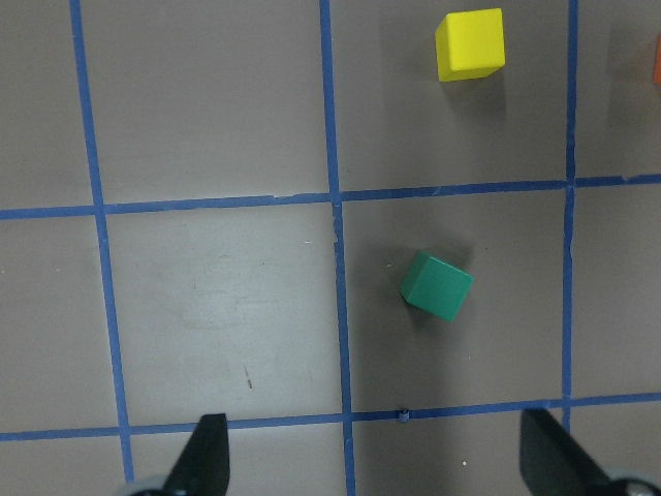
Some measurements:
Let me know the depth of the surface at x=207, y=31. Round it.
About 47 centimetres.
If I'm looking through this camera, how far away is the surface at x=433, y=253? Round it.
Roughly 50 centimetres from the viewpoint.
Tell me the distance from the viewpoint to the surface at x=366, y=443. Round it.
It's roughly 53 centimetres from the lens.
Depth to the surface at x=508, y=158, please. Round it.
It's roughly 49 centimetres from the lens.
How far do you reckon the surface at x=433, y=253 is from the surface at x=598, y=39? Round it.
Just about 27 centimetres.
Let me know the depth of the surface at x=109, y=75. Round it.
47 centimetres.
